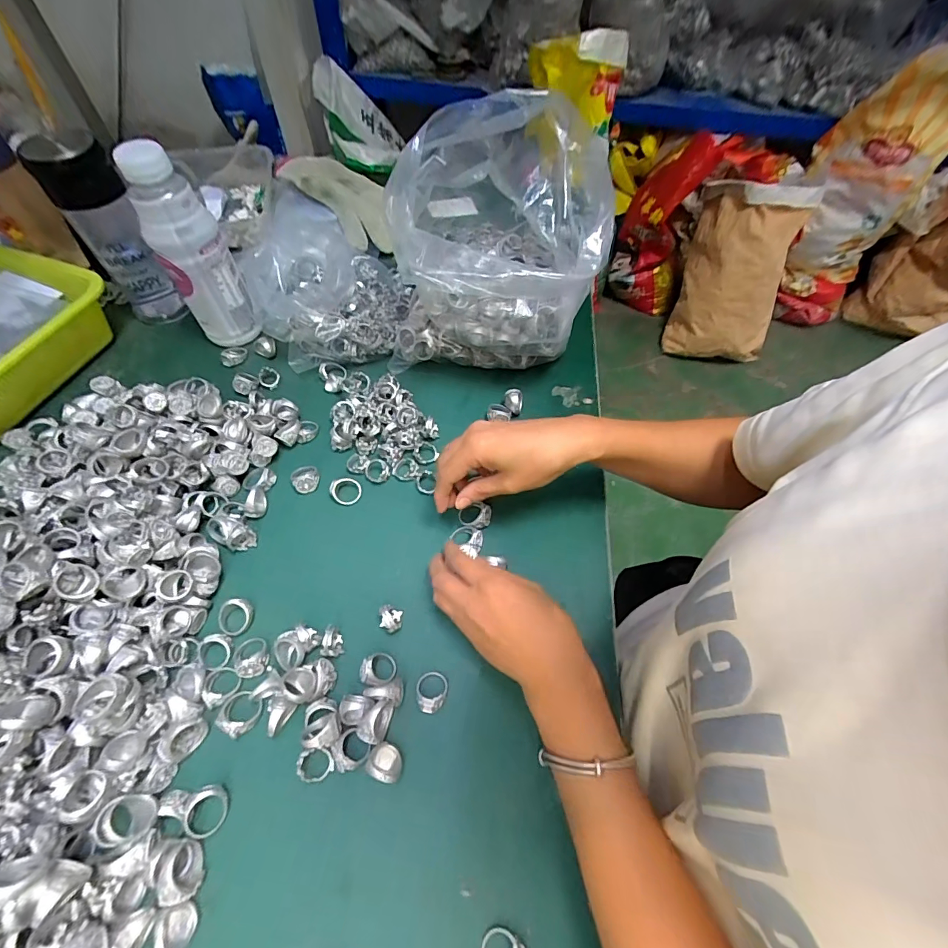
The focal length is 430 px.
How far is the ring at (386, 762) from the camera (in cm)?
29.9
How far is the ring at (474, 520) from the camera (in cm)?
40.2
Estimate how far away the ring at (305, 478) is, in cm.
42.7
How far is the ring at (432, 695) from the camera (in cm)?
32.9
